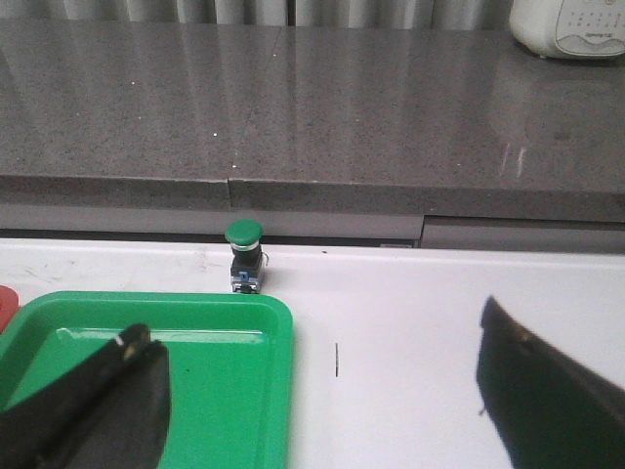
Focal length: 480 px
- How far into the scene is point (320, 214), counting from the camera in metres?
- 0.567 m
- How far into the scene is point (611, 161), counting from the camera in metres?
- 0.572 m
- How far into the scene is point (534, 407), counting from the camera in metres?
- 0.090 m
